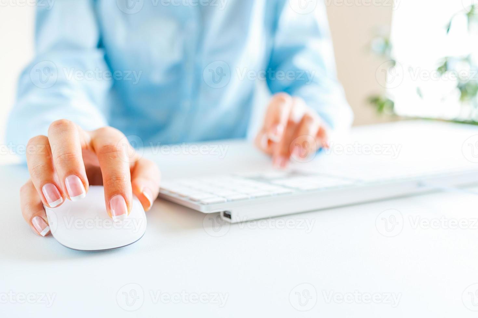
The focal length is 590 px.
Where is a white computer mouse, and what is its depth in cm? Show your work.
Location: (94, 223)
Edges: (48, 221), (145, 226)
Apparent span = √((145 − 48)² + (226 − 221)²) = 97 px
Real span ≈ 5.8 cm
Depth = focal length × real span / apparent span = 590 × 5.8 / 97 = 35.3 cm
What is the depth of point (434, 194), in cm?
47.2
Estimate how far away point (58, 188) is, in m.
0.363
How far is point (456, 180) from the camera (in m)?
0.491
